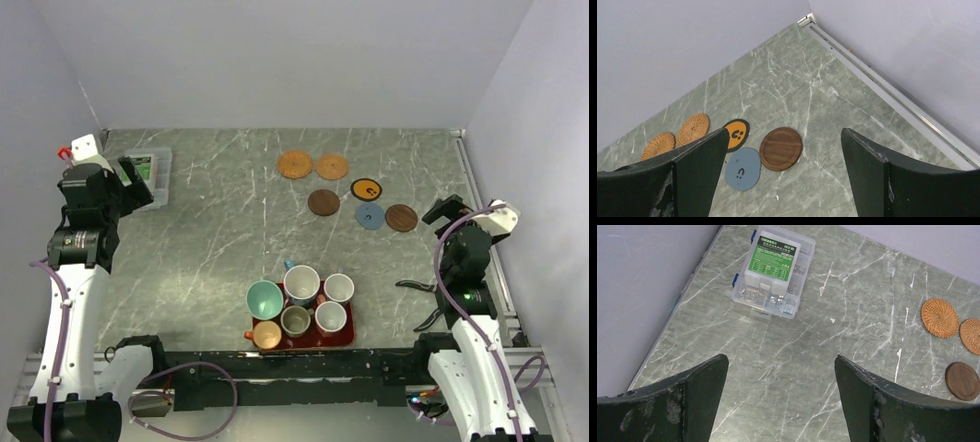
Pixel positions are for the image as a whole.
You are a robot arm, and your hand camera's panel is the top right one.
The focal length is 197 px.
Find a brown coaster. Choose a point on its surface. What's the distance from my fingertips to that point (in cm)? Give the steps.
Where the fingertips would meet: at (784, 132), depth ≈ 14.9 cm
Brown coaster: at (781, 148), depth ≈ 38.5 cm
Ahead = object depth - fingertip depth = 38.5 - 14.9 = 23.6 cm
Right of the fingertips ≈ -1.5 cm
Down from the fingertips ≈ 6.1 cm
Straight-line distance = √(ahead² + right² + down²) = √(23.6² + (-1.5)² + 6.1²) = 24.4 cm
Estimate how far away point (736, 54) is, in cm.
59.8
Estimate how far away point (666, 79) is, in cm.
55.5
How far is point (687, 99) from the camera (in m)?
0.589
